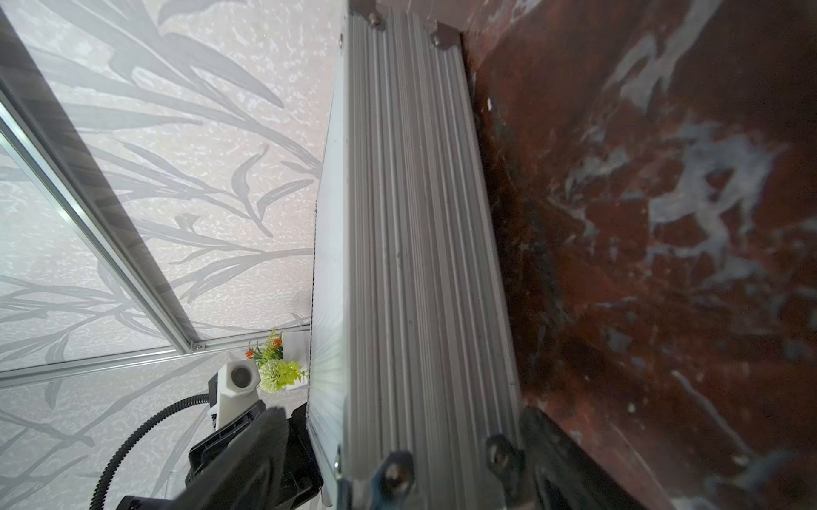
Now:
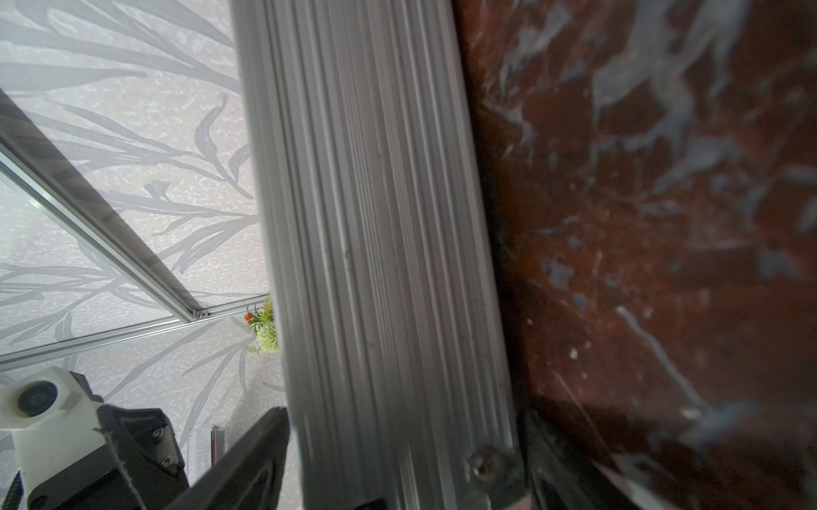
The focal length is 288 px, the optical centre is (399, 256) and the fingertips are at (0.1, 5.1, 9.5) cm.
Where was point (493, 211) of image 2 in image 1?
[551, 283]
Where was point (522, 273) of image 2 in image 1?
[580, 336]
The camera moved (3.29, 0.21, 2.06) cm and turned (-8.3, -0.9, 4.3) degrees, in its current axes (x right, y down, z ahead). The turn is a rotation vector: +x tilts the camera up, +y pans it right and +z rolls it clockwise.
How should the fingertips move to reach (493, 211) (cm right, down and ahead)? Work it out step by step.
Match in image 1: (551, 283)
Lens distortion: small
Without the rotation = (551, 283) rotated by (8.3, 0.9, -4.3) degrees = (557, 230)
Parallax in x = 557 - 493 = 64 px
Pixels from centre = 557 - 399 = 158 px
Depth = (focal length * move right - pixels from centre * move ahead) / parallax = (288 * 3.29 - 158 * 2.06) / 64 = (947.52 - 325.48) / 64 = 622.04 / 64 = 9.7 cm
Right of the camera = (x - centre x) * depth / focal length = (493 - 399) * 9.7 / 288 = 3.2 cm
Down from the camera = (y - centre y) * depth / focal length = (211 - 256) * 9.7 / 288 = -1.5 cm
From the fingertips = (right, down, depth) - fingertips = (3.2, -1.5, 9.7) - (0.1, 5.1, 9.5) = (3.1, -6.6, 0.2) cm
Would closing now pinch that exact spot? no
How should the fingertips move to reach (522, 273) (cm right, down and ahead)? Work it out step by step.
Match in image 1: (580, 336)
Lens distortion: small
Without the rotation = (580, 336) rotated by (8.3, 0.9, -4.3) degrees = (585, 280)
Parallax in x = 585 - 522 = 63 px
Pixels from centre = 585 - 399 = 186 px
Depth = (focal length * move right - pixels from centre * move ahead) / parallax = (288 * 3.29 - 186 * 2.06) / 63 = (947.52 - 383.16) / 63 = 564.36 / 63 = 9.0 cm
Right of the camera = (x - centre x) * depth / focal length = (522 - 399) * 9.0 / 288 = 3.8 cm
Down from the camera = (y - centre y) * depth / focal length = (273 - 256) * 9.0 / 288 = 0.5 cm
From the fingertips = (right, down, depth) - fingertips = (3.8, 0.5, 9.0) - (0.1, 5.1, 9.5) = (3.7, -4.6, -0.5) cm
Would closing now pinch that exact spot? no
